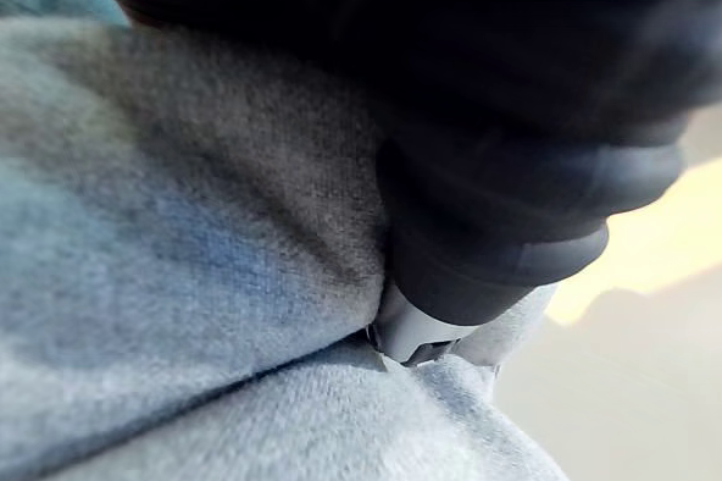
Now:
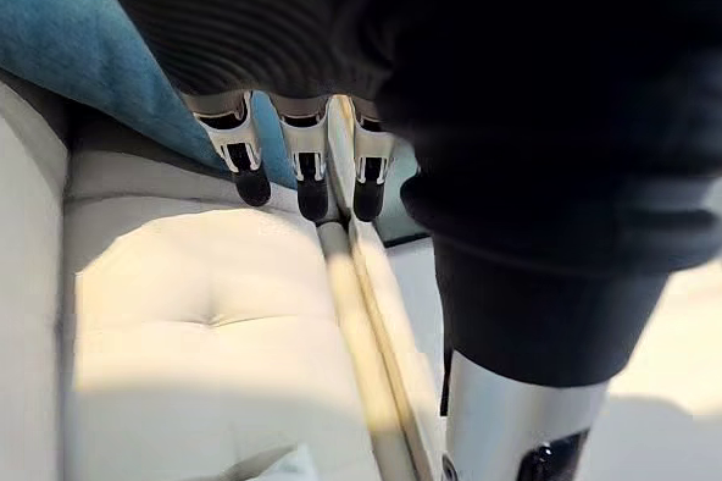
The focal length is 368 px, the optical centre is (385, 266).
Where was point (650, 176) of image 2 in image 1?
on the gripper
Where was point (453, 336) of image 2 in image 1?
on the gripper
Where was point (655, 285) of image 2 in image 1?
on the gripper
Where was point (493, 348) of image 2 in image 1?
on the gripper
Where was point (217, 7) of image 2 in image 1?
on the gripper
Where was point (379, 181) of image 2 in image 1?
moved
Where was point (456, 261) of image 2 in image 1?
on the gripper
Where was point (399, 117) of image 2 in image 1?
on the gripper
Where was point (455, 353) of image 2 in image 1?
on the gripper
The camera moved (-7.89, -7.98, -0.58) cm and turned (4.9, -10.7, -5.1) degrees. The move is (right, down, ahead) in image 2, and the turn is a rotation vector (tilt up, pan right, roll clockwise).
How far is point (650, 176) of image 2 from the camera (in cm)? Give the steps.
Same point in image 1: it moves with the camera, so can't triangulate
Depth by eye: about 5.3 cm
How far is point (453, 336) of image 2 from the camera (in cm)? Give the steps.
Same point in image 1: it moves with the camera, so can't triangulate
Depth by eye: about 7.9 cm
